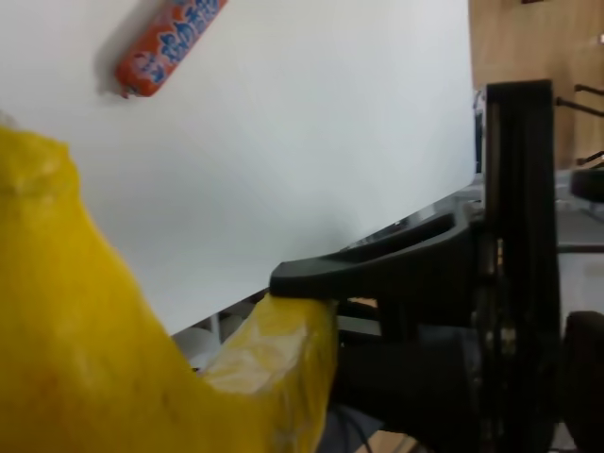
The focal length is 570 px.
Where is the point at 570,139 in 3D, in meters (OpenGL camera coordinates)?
(2.186, 0.729, -4.787)

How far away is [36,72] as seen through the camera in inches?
12.62

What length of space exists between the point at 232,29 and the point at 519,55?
3.933 metres

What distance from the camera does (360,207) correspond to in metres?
0.602

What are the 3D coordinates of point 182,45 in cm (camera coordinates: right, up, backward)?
(-7.8, 11.6, -37.1)

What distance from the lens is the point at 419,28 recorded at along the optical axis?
27.89 inches

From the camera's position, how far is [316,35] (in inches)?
21.00

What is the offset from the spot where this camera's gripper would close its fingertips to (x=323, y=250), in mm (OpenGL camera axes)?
(14, 6, -430)

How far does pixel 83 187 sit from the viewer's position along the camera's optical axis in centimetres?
34.4

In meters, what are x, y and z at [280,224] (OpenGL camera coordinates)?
(-0.021, 0.003, -0.496)

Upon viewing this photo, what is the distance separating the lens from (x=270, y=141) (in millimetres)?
482

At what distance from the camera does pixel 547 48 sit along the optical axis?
14.548 feet

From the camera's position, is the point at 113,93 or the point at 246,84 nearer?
the point at 113,93

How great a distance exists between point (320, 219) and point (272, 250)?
7.6 cm

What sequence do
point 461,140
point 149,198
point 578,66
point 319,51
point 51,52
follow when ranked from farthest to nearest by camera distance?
point 578,66, point 461,140, point 319,51, point 149,198, point 51,52

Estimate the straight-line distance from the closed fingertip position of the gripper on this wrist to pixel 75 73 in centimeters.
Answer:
28.5

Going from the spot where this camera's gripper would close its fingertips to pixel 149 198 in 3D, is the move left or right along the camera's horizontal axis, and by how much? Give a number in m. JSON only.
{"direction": "left", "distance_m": 0.107}

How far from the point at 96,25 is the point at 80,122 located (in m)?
0.061

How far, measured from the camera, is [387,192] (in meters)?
0.649

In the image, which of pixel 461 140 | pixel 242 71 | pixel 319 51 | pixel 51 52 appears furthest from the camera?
pixel 461 140

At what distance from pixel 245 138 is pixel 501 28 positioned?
3.631m

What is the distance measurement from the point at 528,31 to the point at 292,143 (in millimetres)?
4120

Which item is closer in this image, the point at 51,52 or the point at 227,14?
the point at 51,52

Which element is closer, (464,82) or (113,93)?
(113,93)

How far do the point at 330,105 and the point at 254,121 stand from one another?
115 millimetres

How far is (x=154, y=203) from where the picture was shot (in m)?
0.386
